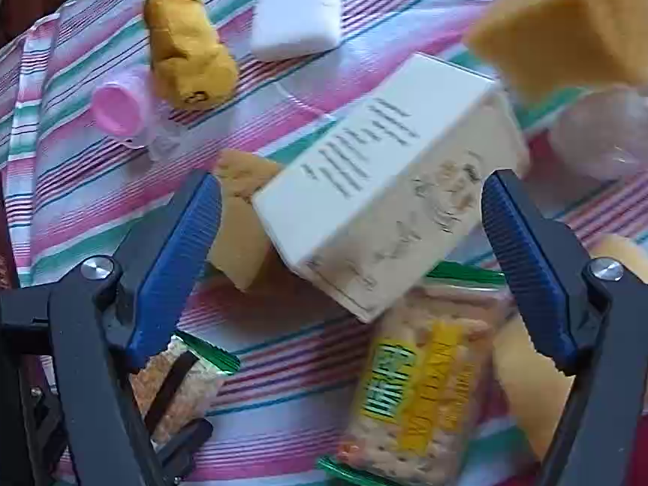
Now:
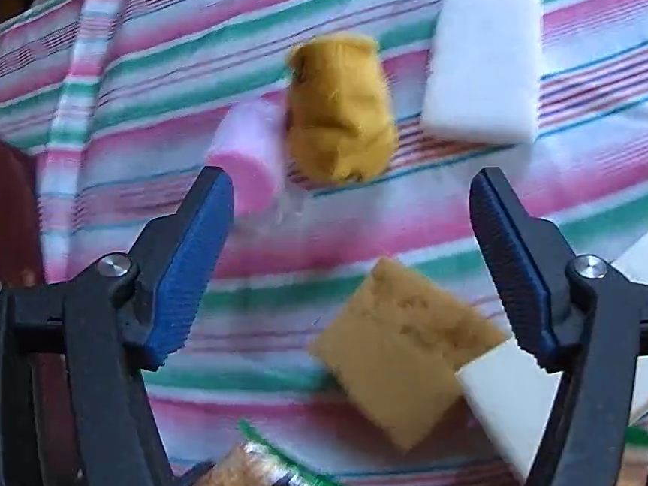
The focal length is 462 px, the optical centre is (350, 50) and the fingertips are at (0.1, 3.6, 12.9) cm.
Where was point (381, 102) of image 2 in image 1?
[208, 34]
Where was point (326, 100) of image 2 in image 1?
[162, 36]
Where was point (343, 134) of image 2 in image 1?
[178, 60]
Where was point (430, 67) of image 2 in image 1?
[256, 10]
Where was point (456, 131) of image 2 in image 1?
[275, 49]
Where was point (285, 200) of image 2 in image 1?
[160, 131]
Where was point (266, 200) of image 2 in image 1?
[136, 124]
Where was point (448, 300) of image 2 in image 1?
[268, 164]
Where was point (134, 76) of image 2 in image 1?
[65, 85]
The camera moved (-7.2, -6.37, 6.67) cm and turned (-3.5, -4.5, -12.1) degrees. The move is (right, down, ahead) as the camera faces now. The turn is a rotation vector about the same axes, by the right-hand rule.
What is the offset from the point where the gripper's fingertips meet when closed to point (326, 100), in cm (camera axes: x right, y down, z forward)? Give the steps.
In image 1: (162, 36)
Lens distortion: small
With the camera's turn undone = (162, 36) rotated by (3.5, 4.5, 12.1) degrees = (212, -26)
Shift in y = -26 - 100 = -126 px
Pixels from centre = -26 - 50 = -76 px
Depth = (focal length * move down - pixels from centre * move ahead) / shift = (462 * (-6.37) - (-76) * 6.67) / (-126) = (-2942.94 - (-506.92)) / (-126) = -2436.02 / (-126) = 19.3 cm
Right of the camera = (x - centre x) * depth / focal length = (326 - 350) * 19.3 / 462 = -1.0 cm
Down from the camera = (y - centre y) * depth / focal length = (100 - 50) * 19.3 / 462 = 2.1 cm
Offset = (right, down, depth) - fingertips = (-1.0, 2.1, 19.3) - (0.1, 3.6, 12.9) = (-1.1, -1.5, 6.4) cm
Between the fingers? no
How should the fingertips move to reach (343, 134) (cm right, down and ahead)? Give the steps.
In image 1: (178, 60)
Lens distortion: small
With the camera's turn undone = (178, 60) rotated by (3.5, 4.5, 12.1) degrees = (222, 0)
Shift in y = 0 - 134 = -134 px
Pixels from centre = 0 - 50 = -50 px
Depth = (focal length * move down - pixels from centre * move ahead) / shift = (462 * (-6.37) - (-50) * 6.67) / (-134) = (-2942.94 - (-333.5)) / (-134) = -2609.44 / (-134) = 19.5 cm
Right of the camera = (x - centre x) * depth / focal length = (343 - 350) * 19.5 / 462 = -0.3 cm
Down from the camera = (y - centre y) * depth / focal length = (134 - 50) * 19.5 / 462 = 3.5 cm
Offset = (right, down, depth) - fingertips = (-0.3, 3.5, 19.5) - (0.1, 3.6, 12.9) = (-0.4, -0.1, 6.6) cm
Between the fingers? no
